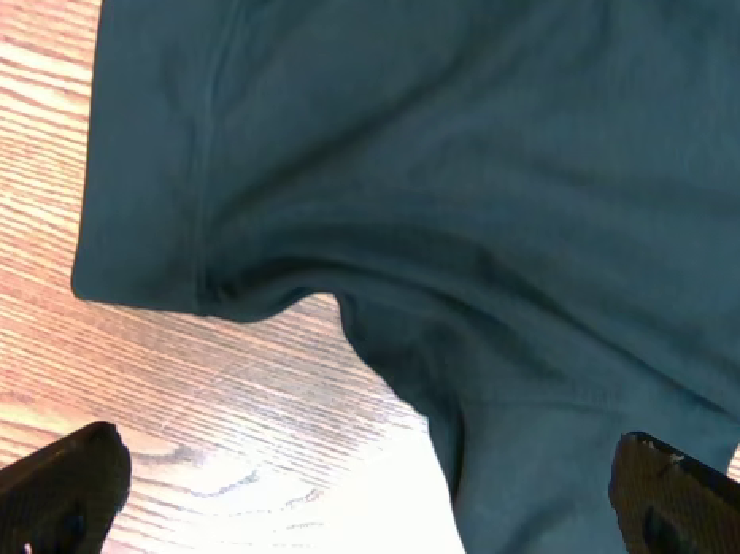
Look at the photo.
* **the black garment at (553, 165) forward offset from fingertips along the gripper's axis (cm):** 15.6
* **lateral gap from the fingertips to the black garment (cm):** 8.2 to the right
* **gripper-frame vertical shift to the black garment (cm):** 1.3 up
